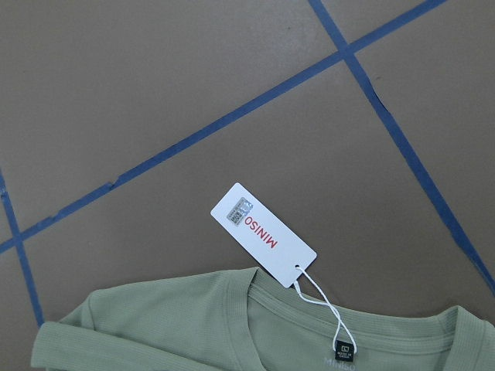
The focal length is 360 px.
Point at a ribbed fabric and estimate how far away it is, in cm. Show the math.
Pixel: (224, 320)
Edges: (63, 319), (479, 319)
Apparent span = 479 - 63 = 416 px
Real span ≈ 37.4 cm
Distance from the camera = focal length × real span / apparent span = 360 × 37.4 / 416 = 32.4 cm
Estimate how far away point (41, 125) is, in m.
0.41
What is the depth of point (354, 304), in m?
0.29
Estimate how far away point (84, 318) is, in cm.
35.3
